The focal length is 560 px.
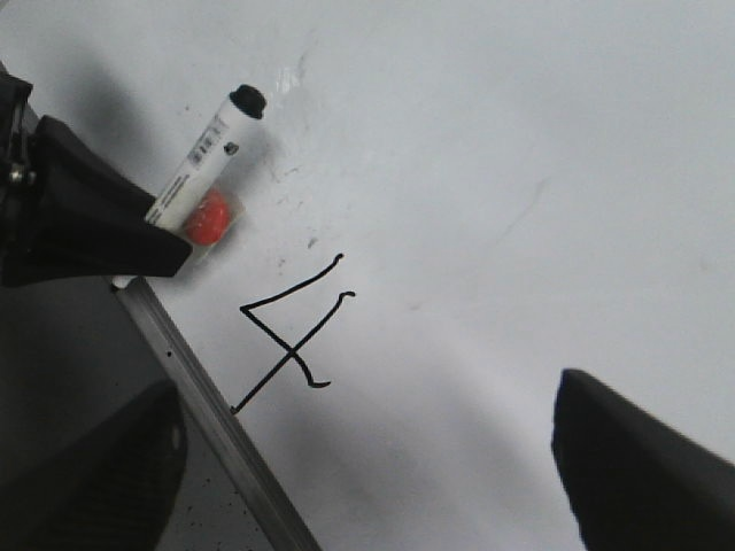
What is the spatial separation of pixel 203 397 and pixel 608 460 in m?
0.23

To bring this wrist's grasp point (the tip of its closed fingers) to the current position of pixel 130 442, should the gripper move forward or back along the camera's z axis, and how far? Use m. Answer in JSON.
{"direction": "back", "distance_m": 0.028}

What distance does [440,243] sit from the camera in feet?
0.80

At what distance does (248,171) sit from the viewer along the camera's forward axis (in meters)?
0.28

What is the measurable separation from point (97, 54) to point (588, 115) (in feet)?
0.90

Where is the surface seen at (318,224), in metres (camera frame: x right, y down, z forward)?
(-0.025, -0.019, 0.268)

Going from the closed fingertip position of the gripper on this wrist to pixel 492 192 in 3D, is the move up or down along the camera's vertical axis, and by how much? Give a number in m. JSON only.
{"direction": "up", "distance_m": 0.062}

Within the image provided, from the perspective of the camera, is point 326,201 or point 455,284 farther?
point 326,201

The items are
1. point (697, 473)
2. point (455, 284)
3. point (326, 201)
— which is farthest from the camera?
point (326, 201)

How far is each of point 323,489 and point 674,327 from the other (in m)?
0.17

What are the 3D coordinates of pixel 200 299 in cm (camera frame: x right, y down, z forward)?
(-9.0, 1.9, 29.5)

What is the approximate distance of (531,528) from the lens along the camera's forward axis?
227mm

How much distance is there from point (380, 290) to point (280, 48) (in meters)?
0.13

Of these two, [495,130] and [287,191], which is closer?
[495,130]

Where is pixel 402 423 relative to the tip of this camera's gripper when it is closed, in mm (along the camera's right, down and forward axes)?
(13, 39, 132)

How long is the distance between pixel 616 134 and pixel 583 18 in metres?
0.05

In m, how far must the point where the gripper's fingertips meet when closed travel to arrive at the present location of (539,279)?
0.13

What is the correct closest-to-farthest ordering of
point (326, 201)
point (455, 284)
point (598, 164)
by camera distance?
point (598, 164) → point (455, 284) → point (326, 201)

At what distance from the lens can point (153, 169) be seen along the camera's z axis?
308mm

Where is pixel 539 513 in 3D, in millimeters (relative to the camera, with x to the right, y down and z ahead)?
(67, 100, 226)

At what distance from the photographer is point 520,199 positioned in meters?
0.23

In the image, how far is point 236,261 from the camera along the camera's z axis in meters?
0.29

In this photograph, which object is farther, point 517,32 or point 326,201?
point 326,201

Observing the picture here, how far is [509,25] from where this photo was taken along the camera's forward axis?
9.29 inches

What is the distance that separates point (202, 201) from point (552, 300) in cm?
16.1

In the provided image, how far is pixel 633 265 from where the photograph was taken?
215mm

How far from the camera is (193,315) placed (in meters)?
0.30
